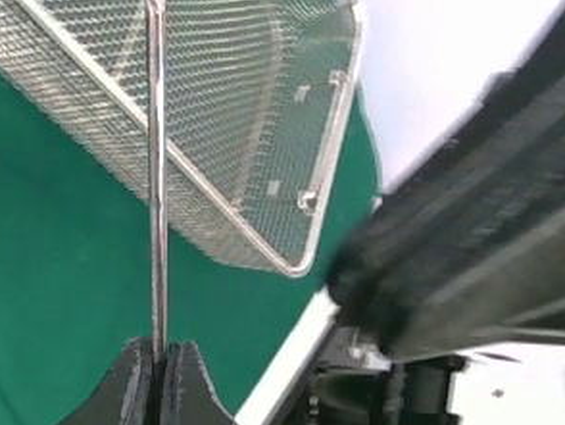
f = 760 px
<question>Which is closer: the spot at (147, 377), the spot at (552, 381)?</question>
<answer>the spot at (147, 377)</answer>
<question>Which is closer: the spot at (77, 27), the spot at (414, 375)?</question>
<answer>the spot at (77, 27)</answer>
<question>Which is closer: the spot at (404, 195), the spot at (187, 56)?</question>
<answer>the spot at (404, 195)</answer>
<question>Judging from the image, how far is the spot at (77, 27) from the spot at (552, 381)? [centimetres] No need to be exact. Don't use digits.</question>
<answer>thirty-nine centimetres</answer>
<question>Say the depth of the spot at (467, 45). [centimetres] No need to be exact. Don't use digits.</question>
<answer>seventy-eight centimetres</answer>
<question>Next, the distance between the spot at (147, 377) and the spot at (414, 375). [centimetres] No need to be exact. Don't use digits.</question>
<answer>fifty-two centimetres</answer>
